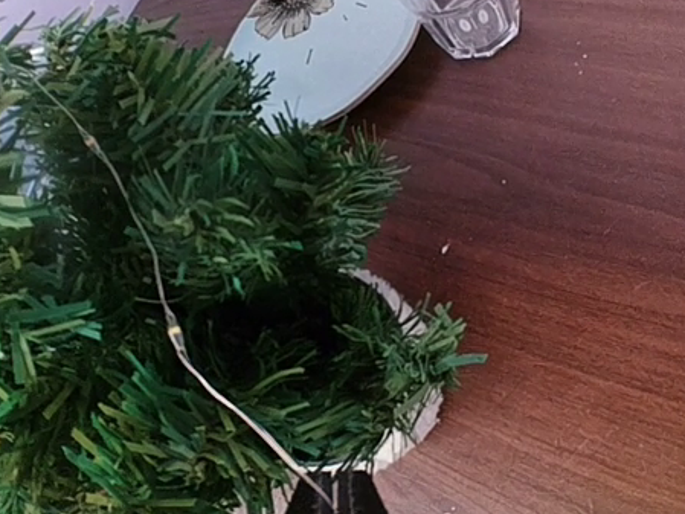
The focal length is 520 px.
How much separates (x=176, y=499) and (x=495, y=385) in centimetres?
20.6

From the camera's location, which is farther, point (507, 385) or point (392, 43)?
point (392, 43)

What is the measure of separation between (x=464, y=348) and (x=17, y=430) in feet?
0.759

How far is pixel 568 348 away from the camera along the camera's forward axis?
0.811 ft

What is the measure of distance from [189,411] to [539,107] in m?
0.277

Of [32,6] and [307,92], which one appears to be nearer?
[307,92]

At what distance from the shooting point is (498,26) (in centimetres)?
30.1

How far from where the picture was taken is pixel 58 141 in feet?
0.325

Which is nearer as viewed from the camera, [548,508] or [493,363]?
[548,508]

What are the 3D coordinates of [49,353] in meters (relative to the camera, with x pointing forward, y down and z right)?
(0.091, 0.020, -0.058)

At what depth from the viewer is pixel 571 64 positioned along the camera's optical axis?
0.290 m

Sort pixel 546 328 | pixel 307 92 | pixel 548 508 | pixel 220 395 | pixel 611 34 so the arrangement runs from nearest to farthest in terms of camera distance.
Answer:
pixel 220 395 → pixel 548 508 → pixel 546 328 → pixel 611 34 → pixel 307 92

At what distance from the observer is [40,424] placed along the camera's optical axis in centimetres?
9.2

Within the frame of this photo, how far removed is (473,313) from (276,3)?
0.339 m

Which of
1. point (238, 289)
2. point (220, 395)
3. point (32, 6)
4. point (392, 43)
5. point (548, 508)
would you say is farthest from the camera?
point (32, 6)

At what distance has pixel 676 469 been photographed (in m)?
0.200

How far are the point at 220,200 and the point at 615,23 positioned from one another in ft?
0.987

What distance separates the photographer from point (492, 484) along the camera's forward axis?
0.805 feet

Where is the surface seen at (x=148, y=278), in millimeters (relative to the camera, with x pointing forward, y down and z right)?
(113, 5, -44)

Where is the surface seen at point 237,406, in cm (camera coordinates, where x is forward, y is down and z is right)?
(10.4, 3.1, -2.2)

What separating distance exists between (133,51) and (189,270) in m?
0.061

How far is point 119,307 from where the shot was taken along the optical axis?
0.107 m

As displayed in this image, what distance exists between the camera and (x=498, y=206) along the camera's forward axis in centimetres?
29.2
